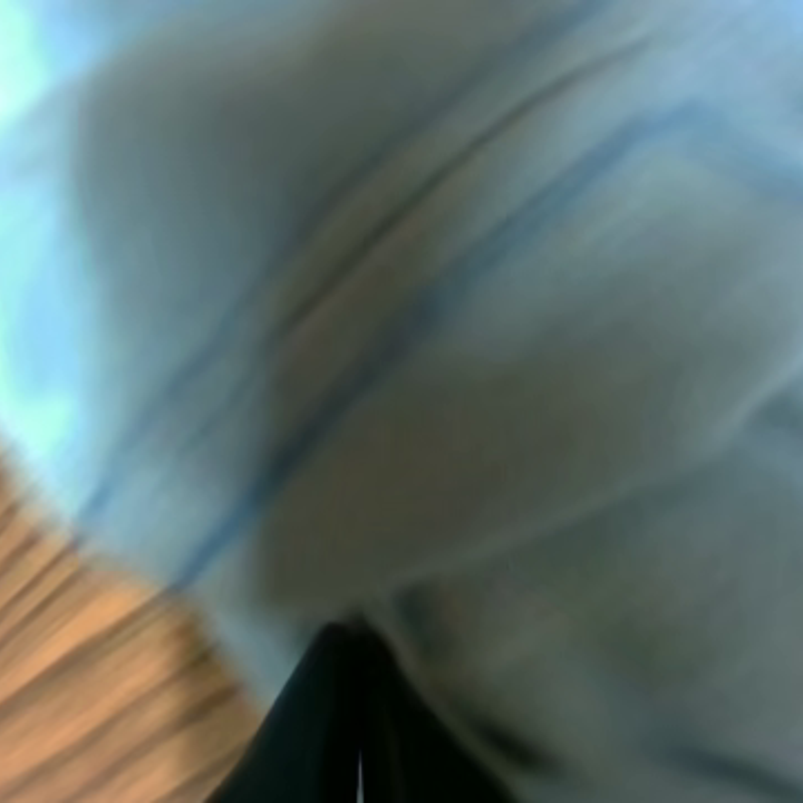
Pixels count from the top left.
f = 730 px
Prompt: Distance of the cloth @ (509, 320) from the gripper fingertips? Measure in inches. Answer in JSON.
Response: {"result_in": 2}

